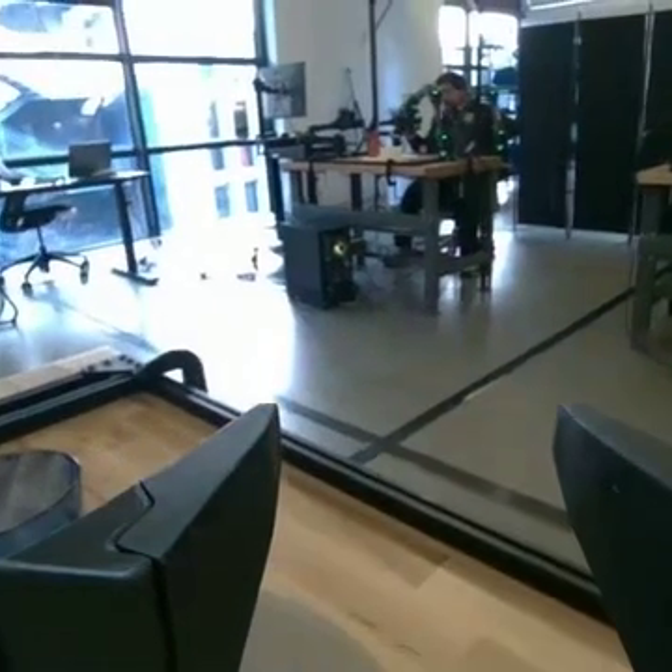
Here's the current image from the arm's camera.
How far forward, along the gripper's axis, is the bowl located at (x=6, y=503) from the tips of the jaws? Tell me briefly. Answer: Something like 208 millimetres.
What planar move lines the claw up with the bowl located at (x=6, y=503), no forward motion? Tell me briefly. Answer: Roughly 234 millimetres to the left and 171 millimetres down.
